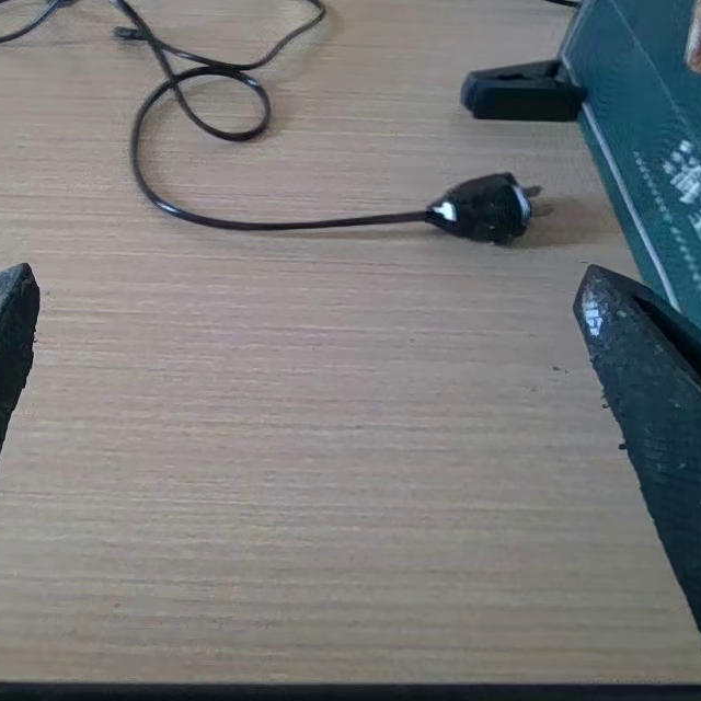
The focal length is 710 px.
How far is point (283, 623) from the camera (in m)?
0.236
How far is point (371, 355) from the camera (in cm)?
30.6
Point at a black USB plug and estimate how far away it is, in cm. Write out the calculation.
Location: (481, 211)
Edges: (449, 193), (530, 220)
Span in the image = √((530 - 449)² + (220 - 193)²) = 85 px
True span ≈ 4.2 cm
Distance from the camera = focal length × true span / span in the image = 710 × 4.2 / 85 = 35.1 cm
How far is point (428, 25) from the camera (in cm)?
47.0
